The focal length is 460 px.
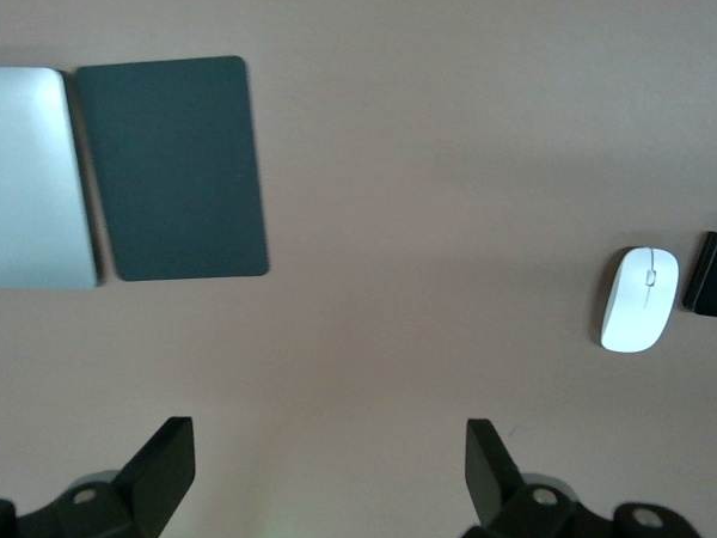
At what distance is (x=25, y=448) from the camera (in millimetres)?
551

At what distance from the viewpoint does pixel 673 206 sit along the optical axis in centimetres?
44.6

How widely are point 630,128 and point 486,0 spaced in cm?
17.6

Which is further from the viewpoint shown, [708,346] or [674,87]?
[708,346]

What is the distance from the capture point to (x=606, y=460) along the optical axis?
1.760ft

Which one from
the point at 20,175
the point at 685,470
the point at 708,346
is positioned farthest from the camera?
the point at 685,470

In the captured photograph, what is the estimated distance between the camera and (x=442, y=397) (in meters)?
0.52

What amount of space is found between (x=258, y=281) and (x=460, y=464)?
31.7 centimetres

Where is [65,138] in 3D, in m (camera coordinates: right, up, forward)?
(-0.274, 0.122, 0.428)

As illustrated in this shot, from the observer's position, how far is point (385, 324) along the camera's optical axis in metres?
0.49

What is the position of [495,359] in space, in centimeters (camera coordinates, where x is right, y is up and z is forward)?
(14.8, -9.7, 50.0)

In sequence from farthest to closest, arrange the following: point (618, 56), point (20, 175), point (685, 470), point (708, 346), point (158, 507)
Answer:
1. point (685, 470)
2. point (708, 346)
3. point (20, 175)
4. point (618, 56)
5. point (158, 507)

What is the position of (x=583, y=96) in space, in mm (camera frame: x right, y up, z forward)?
(205, 157, 418)

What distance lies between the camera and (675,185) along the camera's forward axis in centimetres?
44.0

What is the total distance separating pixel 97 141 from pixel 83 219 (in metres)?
0.08

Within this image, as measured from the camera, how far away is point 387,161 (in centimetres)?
43.9

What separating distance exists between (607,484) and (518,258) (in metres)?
0.31

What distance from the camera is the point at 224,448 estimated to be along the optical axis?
1.783 ft

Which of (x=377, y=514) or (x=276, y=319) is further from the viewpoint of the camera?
(x=377, y=514)

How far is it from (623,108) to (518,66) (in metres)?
0.11

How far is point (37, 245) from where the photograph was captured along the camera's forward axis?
0.47m

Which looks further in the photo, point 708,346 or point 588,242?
point 708,346

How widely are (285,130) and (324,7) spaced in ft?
0.36
